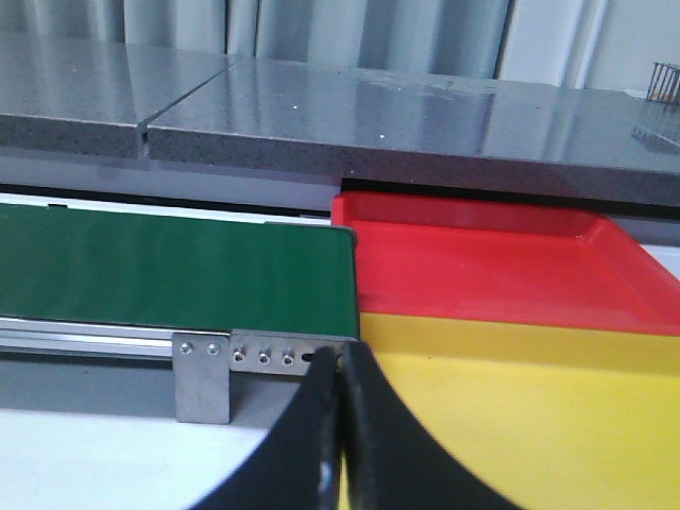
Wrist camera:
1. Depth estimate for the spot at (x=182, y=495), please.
Maybe 287 millimeters.
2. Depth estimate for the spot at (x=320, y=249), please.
Maybe 408 millimeters.
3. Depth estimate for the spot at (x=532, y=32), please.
Maybe 1105 millimeters.
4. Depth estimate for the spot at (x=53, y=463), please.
Maybe 298 millimeters.
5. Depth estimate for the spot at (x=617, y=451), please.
Maybe 337 millimeters.
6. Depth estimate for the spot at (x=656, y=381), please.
Maybe 403 millimeters.
